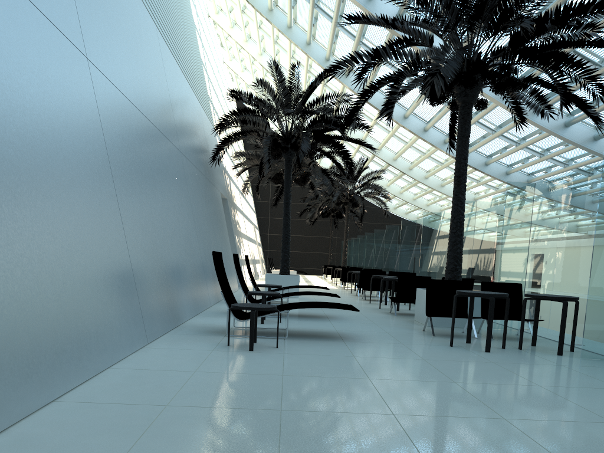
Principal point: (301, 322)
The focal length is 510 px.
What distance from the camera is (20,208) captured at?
3.68m

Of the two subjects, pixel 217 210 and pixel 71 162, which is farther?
pixel 217 210

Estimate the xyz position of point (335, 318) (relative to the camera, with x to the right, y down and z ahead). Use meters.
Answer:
(0.65, -0.07, 9.93)

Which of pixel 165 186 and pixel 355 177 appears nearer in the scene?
pixel 165 186

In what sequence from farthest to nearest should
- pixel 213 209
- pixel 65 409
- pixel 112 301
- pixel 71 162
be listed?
pixel 213 209 → pixel 112 301 → pixel 71 162 → pixel 65 409

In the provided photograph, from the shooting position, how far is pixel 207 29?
23.4 m

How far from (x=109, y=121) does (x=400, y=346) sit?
4.60 metres

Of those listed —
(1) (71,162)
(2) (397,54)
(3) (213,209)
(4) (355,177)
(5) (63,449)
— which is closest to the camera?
(5) (63,449)

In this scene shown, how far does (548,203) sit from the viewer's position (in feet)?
28.3

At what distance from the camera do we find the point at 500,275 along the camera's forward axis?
930cm

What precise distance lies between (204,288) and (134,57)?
14.5ft

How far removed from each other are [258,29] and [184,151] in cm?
1531

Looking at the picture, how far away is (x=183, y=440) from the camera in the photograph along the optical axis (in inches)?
119

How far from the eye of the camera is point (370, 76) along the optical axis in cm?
1907

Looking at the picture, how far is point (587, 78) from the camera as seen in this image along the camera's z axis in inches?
359

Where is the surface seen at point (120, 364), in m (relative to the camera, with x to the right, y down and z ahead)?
(-1.75, 0.41, 4.97)

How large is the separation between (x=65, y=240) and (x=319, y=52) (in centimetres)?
1900

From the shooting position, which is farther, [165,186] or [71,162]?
[165,186]

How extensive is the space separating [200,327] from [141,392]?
151 inches

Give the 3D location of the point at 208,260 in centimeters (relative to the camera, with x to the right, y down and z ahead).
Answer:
(-216, -143, 1190)

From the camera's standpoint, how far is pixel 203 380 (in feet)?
14.8

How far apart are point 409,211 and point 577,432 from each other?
35883 mm

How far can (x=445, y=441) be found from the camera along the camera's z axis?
3223 millimetres
